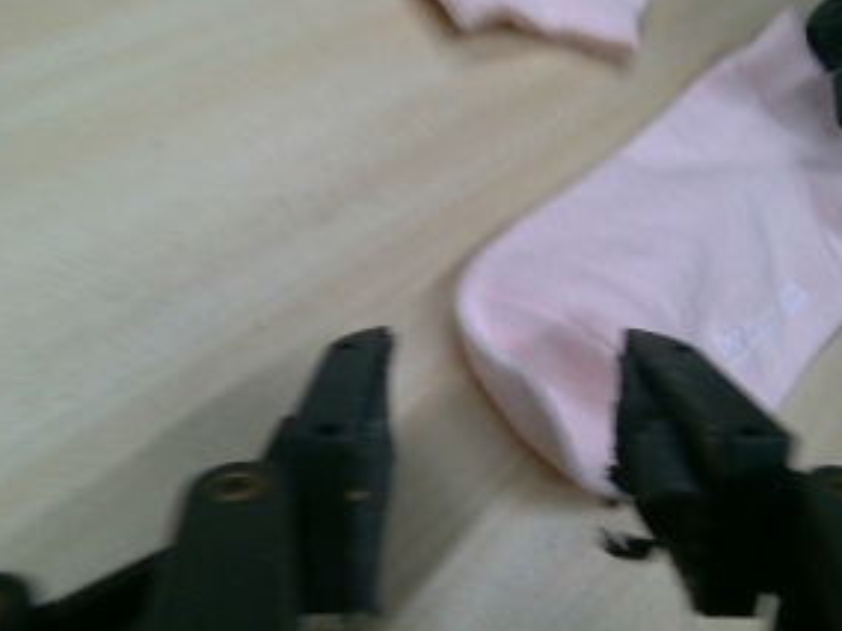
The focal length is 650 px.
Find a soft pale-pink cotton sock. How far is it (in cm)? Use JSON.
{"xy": [724, 241], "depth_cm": 17.7}
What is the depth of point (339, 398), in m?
0.083
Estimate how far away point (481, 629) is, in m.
0.120
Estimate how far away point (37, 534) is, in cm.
10.1
